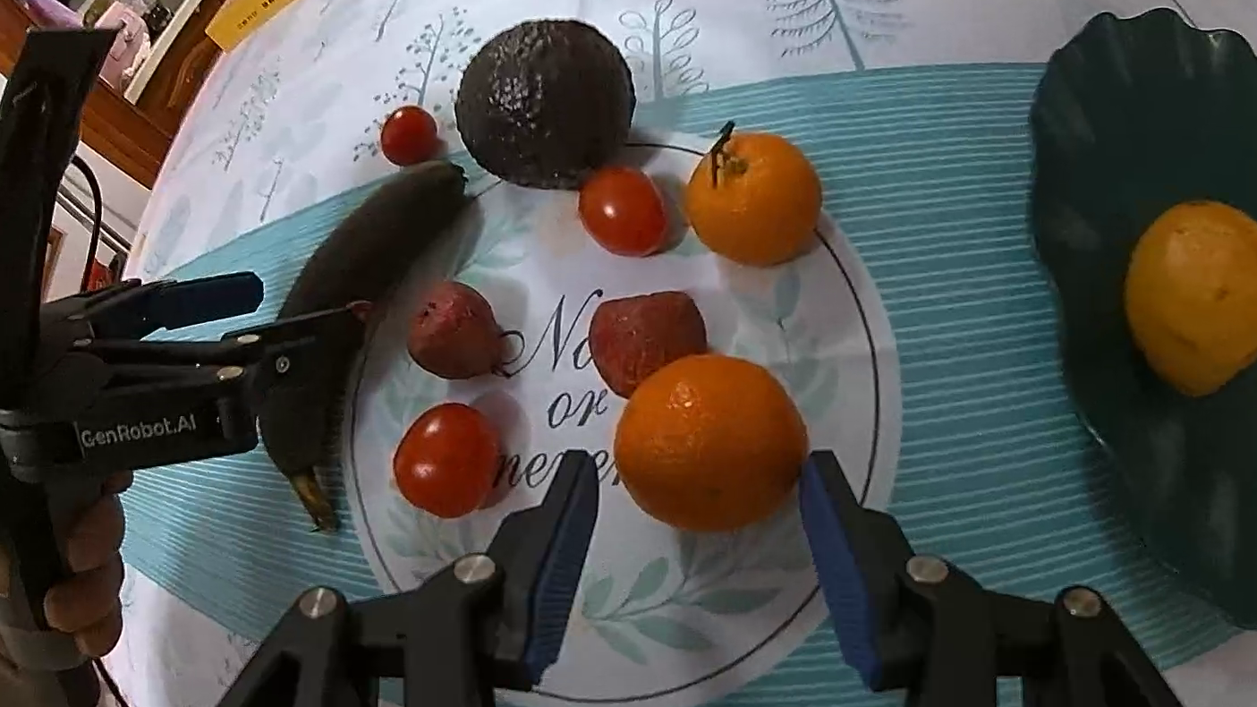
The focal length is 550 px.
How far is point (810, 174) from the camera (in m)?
0.148
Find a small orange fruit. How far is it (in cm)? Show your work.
Pixel: (713, 447)
Edge pixels: (628, 491), (789, 399)
Size in pixels = √((789 - 628)² + (491 - 399)²) = 185 px
Real size ≈ 4.2 cm
Distance = focal length × real size / size in pixels = 550 × 4.2 / 185 = 12.5 cm
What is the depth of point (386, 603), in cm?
7.0
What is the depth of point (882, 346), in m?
0.152
